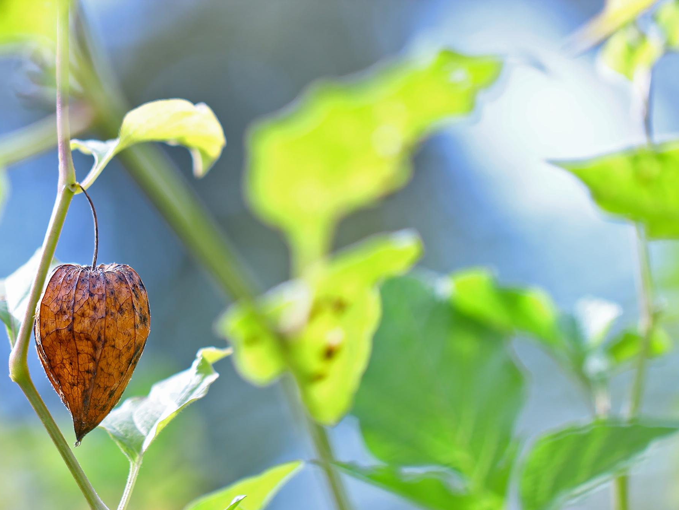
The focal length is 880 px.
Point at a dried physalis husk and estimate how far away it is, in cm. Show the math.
Pixel: (91, 336)
Opposite edges: (78, 442), (101, 263)
Size in the image = √((101 - 78)² + (442 - 263)²) = 180 px
True size ≈ 4.9 cm
Depth = focal length × true size / size in the image = 880 × 4.9 / 180 = 24.0 cm
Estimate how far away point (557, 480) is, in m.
0.288
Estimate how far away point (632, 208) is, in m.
0.284
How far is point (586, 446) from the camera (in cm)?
27.9
